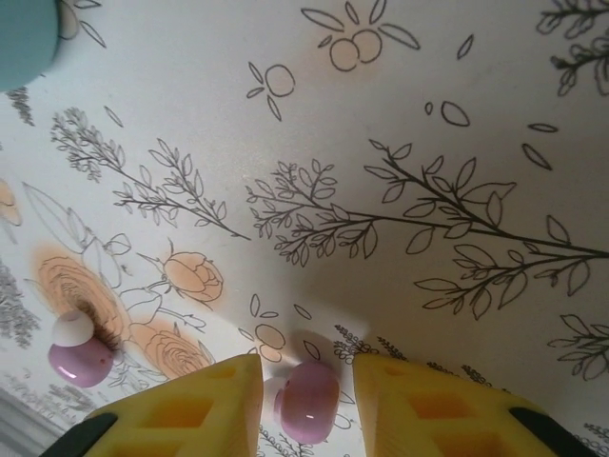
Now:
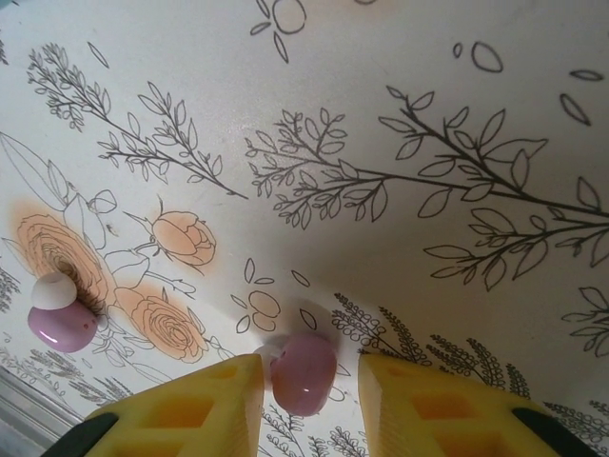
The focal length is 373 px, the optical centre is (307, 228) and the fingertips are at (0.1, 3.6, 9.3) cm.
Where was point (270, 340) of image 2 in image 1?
[277, 371]
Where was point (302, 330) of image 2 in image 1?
[306, 361]
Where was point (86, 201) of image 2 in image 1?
[102, 244]
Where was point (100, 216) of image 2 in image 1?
[115, 257]
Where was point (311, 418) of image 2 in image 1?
[319, 446]
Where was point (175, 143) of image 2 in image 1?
[183, 191]
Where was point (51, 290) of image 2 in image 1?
[70, 328]
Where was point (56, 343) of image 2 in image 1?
[74, 378]
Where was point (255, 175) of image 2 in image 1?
[256, 219]
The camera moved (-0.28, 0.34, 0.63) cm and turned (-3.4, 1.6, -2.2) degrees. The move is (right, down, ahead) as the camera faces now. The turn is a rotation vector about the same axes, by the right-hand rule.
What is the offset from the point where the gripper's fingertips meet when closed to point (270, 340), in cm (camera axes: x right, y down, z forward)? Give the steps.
Match in image 1: (277, 371)
Lens distortion: small
With the camera's turn undone = (277, 371) rotated by (3.4, -1.6, 2.2) degrees = (262, 345)
Shift in x = 262 - 270 = -8 px, too small to triangulate
Depth: about 10.0 cm
Right of the camera = (x - centre x) * depth / focal length = (270 - 307) * 10.0 / 373 = -1.0 cm
Down from the camera = (y - centre y) * depth / focal length = (340 - 228) * 10.0 / 373 = 3.0 cm
From the fingertips = (right, down, depth) - fingertips = (-1.0, 3.0, 10.0) - (0.1, 3.6, 9.3) = (-1.1, -0.6, 0.7) cm
Between the fingers? maybe
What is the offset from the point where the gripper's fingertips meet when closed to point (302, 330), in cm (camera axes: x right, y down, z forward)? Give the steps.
Match in image 1: (306, 361)
Lens distortion: small, but the parallax is too slight for a reliable depth
Depth: about 9.4 cm
Right of the camera = (x - centre x) * depth / focal length = (302 - 307) * 9.4 / 373 = -0.1 cm
Down from the camera = (y - centre y) * depth / focal length = (330 - 228) * 9.4 / 373 = 2.6 cm
From the fingertips = (right, down, depth) - fingertips = (-0.1, 2.6, 9.4) - (0.1, 3.6, 9.3) = (-0.2, -1.0, 0.1) cm
Between the fingers? yes
